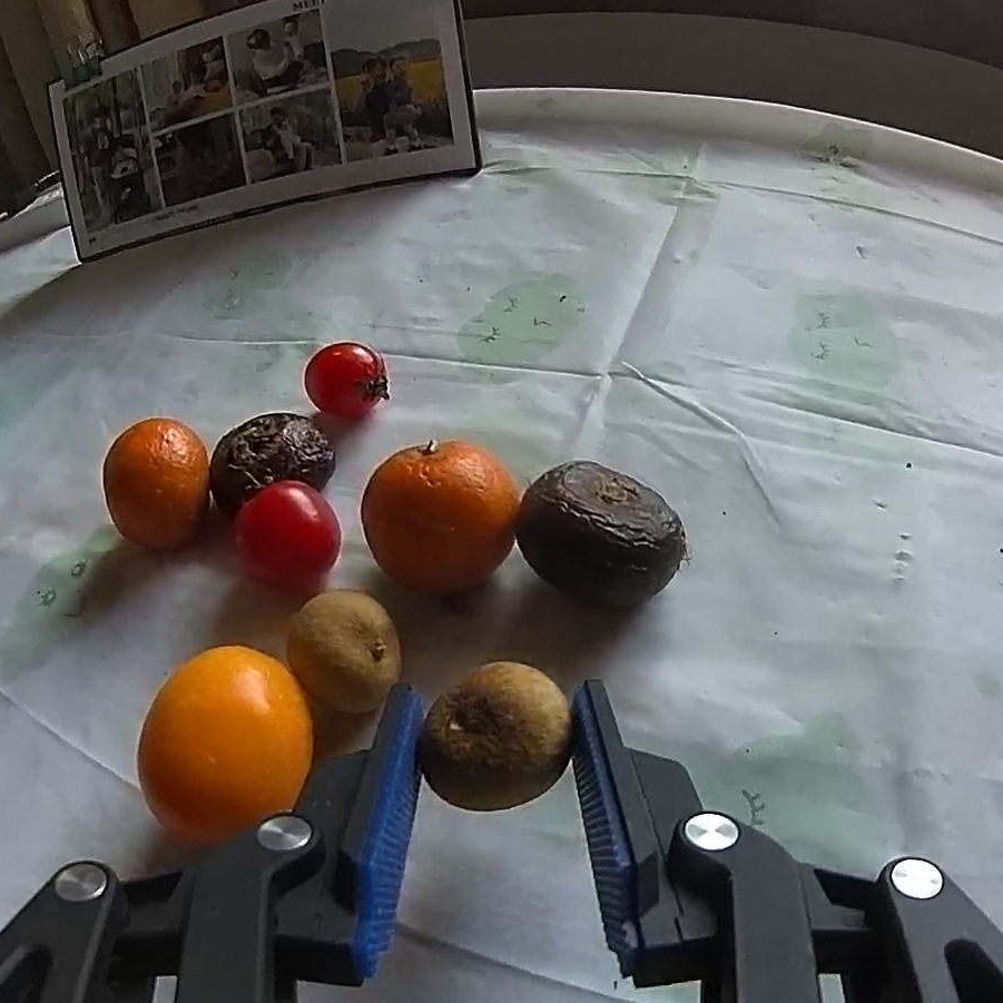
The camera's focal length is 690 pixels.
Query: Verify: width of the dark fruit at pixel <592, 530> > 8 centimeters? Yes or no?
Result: No.
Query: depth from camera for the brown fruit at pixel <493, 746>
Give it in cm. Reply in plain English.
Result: The photo places the brown fruit at pixel <493, 746> at a depth of 10.5 centimeters.
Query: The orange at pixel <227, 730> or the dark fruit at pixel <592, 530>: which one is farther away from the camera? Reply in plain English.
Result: Of the two, the orange at pixel <227, 730> and the dark fruit at pixel <592, 530>, the farther is the dark fruit.
